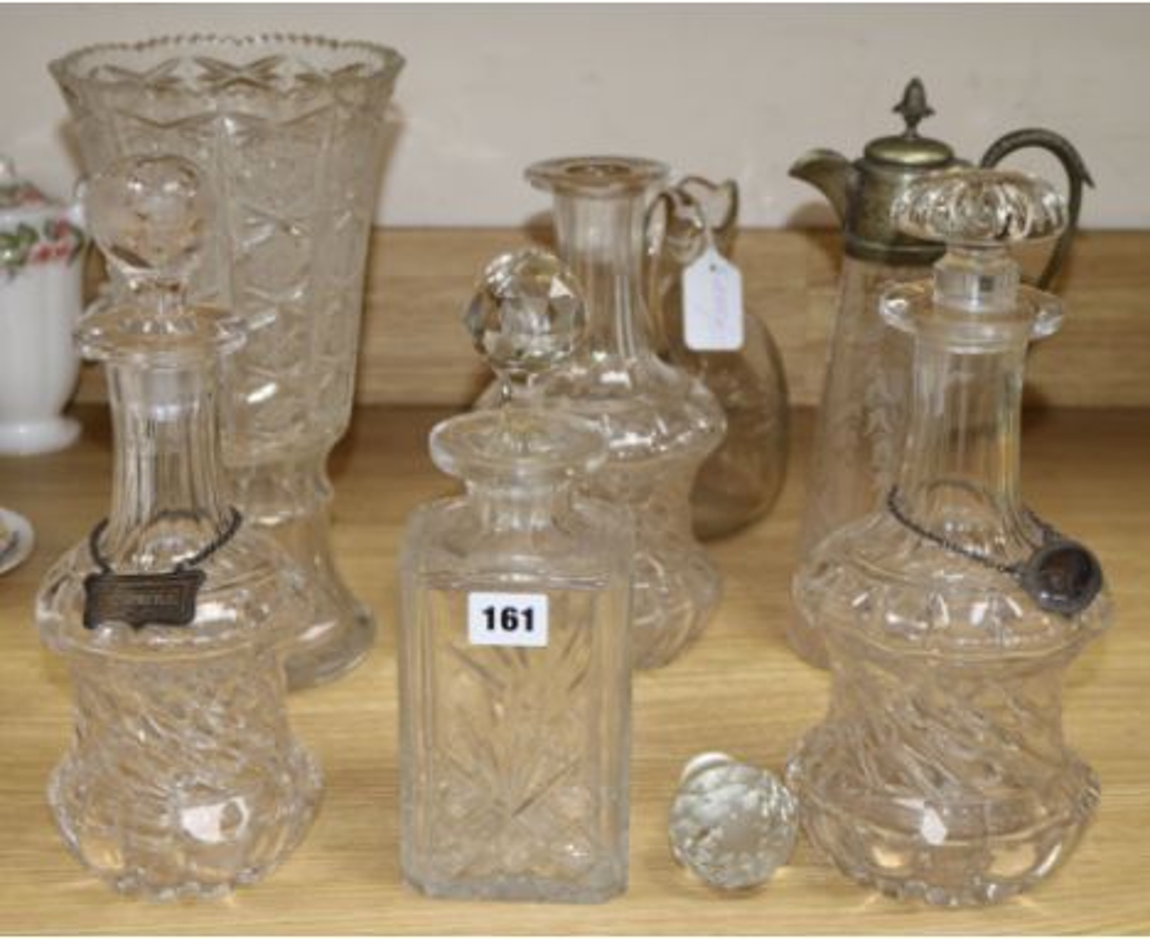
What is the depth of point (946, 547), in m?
0.878
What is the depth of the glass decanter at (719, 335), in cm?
125.5
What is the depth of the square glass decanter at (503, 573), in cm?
86.8
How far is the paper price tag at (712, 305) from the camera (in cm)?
120.6
